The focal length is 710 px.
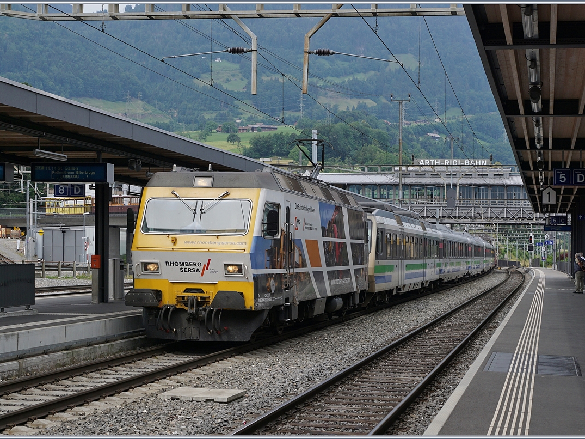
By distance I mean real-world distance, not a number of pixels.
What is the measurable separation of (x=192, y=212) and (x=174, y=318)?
1879 millimetres

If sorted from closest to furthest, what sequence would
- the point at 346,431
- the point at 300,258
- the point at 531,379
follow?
the point at 346,431
the point at 531,379
the point at 300,258

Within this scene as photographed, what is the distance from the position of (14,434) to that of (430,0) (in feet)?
23.1

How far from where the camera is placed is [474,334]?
631 inches

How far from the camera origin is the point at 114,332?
1331 cm

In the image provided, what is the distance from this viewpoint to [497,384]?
9.63 m

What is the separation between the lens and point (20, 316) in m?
15.1

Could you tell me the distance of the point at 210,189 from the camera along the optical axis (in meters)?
12.6

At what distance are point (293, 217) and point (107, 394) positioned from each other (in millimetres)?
5639

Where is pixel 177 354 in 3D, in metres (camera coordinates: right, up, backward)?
(-2.06, -2.41, -12.67)

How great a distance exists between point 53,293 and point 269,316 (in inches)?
586

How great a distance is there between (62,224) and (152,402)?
70441mm

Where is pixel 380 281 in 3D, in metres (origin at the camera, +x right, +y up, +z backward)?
(2.79, -1.97, -22.63)

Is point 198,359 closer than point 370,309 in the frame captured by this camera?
Yes

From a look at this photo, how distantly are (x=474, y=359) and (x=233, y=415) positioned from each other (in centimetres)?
612

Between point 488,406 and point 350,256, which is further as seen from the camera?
point 350,256

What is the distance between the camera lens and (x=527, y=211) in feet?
234

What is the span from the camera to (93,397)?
8.80 m

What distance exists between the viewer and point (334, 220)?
16.7m

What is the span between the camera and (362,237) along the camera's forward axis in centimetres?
1954

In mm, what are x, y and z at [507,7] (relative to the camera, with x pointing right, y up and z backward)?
(2960, 2920, -9870)

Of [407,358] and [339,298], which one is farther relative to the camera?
[339,298]

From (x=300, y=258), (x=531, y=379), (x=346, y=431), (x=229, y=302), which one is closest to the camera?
(x=346, y=431)
